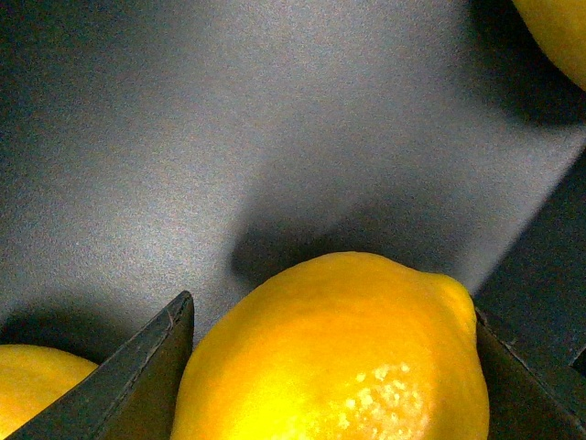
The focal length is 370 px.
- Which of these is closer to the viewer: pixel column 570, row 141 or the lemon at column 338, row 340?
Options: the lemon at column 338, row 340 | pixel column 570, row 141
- the lemon at column 338, row 340
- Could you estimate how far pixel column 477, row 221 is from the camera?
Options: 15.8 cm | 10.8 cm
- 10.8 cm
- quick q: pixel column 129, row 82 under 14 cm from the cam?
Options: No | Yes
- Yes
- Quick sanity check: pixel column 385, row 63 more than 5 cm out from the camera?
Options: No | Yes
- Yes
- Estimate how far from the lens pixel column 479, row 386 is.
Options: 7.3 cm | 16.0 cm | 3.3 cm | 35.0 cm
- 7.3 cm
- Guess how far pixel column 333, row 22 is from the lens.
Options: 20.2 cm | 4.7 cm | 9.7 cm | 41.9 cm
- 9.7 cm
